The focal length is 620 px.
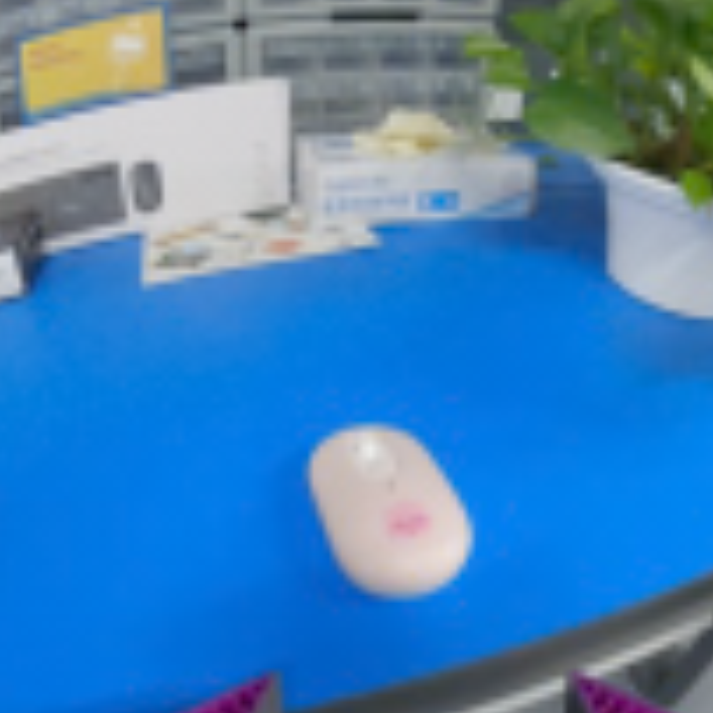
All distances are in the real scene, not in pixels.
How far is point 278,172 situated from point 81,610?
480mm

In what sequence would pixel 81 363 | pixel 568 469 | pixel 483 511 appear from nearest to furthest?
pixel 483 511 → pixel 568 469 → pixel 81 363

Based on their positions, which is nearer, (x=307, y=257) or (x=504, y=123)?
(x=307, y=257)

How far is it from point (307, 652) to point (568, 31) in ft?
1.447

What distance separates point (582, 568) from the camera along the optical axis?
0.252 meters

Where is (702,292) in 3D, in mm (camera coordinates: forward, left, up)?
(425, -265, 57)

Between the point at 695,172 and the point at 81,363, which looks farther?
the point at 81,363

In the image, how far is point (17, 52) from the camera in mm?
469

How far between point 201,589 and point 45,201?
1.559 ft

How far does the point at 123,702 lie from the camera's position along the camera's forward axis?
203 mm

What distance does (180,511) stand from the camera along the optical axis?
0.290 metres

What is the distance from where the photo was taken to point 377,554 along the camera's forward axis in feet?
0.761

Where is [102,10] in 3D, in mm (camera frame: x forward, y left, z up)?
(529, 271, 371)

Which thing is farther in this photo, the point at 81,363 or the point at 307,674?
the point at 81,363

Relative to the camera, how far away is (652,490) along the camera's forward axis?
289 millimetres

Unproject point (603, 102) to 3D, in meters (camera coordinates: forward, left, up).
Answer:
(0.390, -0.170, 0.188)

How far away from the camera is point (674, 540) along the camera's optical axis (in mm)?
261

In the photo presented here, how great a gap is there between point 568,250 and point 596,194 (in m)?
0.211

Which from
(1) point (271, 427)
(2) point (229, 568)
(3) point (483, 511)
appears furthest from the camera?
(1) point (271, 427)

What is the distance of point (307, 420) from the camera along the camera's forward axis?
1.137ft

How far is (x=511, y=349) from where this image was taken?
1.320 feet

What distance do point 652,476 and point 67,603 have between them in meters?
0.301

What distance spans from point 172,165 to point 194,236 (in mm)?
77
